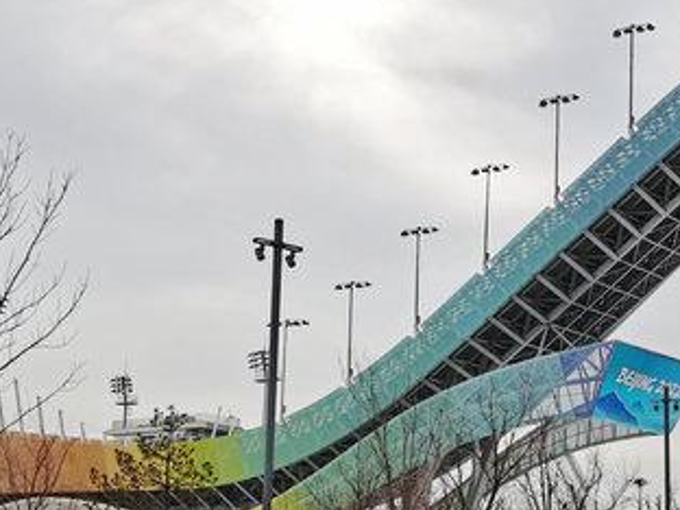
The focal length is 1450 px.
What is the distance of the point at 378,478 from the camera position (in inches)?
2371

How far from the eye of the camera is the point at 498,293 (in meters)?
73.7

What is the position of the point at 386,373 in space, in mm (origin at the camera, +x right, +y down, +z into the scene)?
(2559, 6390, 78154)

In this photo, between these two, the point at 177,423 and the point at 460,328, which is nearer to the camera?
the point at 177,423

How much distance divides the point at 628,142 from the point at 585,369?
39.1 feet

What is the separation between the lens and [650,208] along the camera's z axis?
70923 mm

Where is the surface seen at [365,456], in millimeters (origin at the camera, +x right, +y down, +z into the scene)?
(1123, 8706, 62887)

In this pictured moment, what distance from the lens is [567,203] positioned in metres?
70.0

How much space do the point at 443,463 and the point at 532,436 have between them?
8.46m

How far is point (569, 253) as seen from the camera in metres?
72.7

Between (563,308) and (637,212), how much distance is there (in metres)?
7.83

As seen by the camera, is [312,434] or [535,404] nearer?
[535,404]

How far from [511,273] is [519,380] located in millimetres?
10996

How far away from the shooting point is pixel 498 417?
61.2 meters

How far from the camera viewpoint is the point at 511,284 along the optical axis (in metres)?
73.0

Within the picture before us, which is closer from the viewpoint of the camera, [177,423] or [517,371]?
[177,423]

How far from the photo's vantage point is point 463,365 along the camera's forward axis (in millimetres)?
79260

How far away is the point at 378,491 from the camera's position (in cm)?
5400

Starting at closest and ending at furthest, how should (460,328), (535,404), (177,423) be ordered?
(177,423)
(535,404)
(460,328)

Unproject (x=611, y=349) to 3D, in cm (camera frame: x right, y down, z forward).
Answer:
(1203, 422, 6340)

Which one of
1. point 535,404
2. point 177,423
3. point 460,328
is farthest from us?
point 460,328

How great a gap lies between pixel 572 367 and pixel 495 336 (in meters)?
15.6

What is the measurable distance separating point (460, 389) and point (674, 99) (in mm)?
16695
